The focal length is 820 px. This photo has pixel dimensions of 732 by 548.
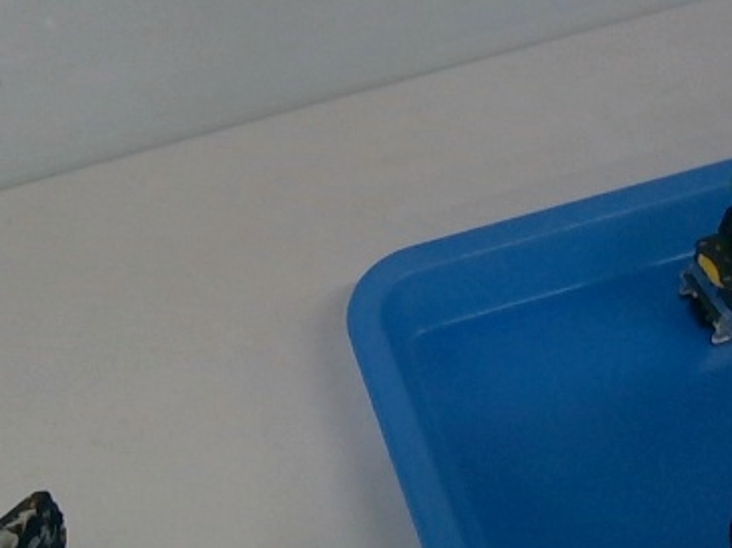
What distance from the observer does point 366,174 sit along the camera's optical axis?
42.1cm

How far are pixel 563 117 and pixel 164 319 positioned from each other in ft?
0.76

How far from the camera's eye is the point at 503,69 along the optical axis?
47.0cm

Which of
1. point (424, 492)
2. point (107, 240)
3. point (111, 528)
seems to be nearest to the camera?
point (424, 492)

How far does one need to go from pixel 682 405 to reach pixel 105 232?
0.28m

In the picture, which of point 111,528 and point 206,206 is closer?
point 111,528

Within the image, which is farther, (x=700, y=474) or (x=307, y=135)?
(x=307, y=135)

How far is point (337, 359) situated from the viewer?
345mm

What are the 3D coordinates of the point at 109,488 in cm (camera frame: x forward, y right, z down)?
(31.4, -10.2, 8.6)

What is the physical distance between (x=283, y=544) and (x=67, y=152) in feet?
0.88

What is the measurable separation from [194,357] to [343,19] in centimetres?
21.5

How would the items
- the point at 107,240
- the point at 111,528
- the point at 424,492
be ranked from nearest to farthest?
the point at 424,492, the point at 111,528, the point at 107,240

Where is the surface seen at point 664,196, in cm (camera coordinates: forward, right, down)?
(34.9, 12.5, -3.2)

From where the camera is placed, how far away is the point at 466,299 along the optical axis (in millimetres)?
346

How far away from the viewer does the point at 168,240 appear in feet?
1.31

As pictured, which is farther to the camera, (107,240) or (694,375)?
(107,240)

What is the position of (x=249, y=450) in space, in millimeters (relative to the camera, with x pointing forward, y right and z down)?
(320, -47, 71)

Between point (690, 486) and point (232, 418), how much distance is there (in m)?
0.18

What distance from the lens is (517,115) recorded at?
44.2cm

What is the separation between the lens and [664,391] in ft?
1.05

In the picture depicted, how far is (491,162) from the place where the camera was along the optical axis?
419 millimetres

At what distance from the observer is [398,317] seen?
335 mm

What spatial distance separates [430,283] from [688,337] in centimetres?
10.7
